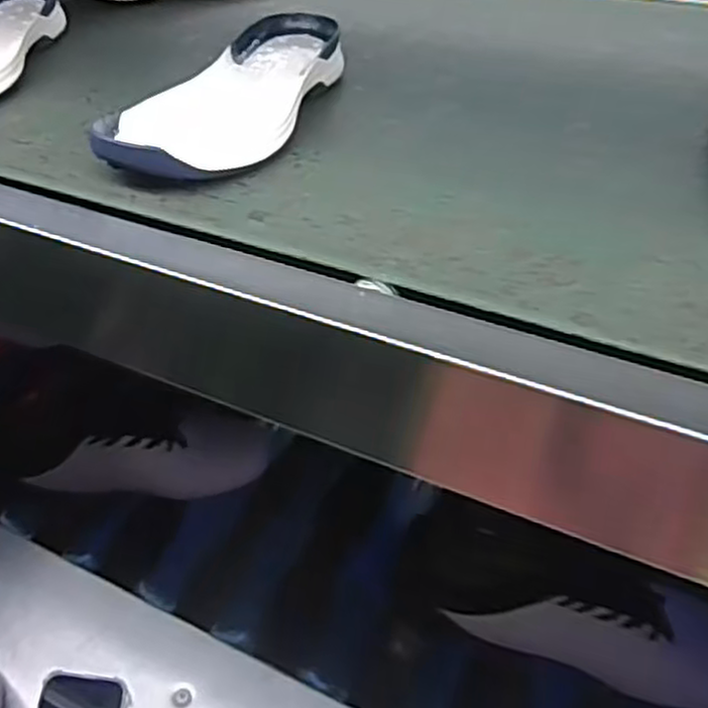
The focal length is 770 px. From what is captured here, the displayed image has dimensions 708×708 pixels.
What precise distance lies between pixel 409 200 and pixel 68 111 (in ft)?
1.07

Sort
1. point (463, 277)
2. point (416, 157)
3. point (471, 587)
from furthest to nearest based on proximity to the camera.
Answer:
point (471, 587) → point (416, 157) → point (463, 277)

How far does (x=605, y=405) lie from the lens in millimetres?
419

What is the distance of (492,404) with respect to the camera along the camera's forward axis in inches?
35.08

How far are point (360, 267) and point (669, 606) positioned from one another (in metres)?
0.50

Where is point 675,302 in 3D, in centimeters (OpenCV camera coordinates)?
(17.8, -3.4, 48.6)

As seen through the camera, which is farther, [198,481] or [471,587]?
[198,481]

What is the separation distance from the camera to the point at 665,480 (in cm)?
84.7

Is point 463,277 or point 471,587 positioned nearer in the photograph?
point 463,277

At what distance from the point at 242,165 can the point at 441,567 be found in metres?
0.44

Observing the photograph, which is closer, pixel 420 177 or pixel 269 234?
pixel 269 234

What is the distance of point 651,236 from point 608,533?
1.391 ft

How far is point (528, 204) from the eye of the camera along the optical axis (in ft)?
1.86

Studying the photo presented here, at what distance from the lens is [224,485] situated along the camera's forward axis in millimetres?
890

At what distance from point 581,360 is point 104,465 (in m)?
0.58

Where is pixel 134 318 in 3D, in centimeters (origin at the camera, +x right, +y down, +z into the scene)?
(-22.5, -3.9, 75.3)

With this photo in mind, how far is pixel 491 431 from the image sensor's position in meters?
0.89

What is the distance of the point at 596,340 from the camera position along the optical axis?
45.2 centimetres

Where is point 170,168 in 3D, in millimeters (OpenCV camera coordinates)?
(-138, -141, 551)

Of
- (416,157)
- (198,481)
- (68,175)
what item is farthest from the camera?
(198,481)

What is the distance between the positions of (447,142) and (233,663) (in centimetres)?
49.8

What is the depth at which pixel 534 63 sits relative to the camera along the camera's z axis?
0.78m

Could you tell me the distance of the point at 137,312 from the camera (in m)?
0.75
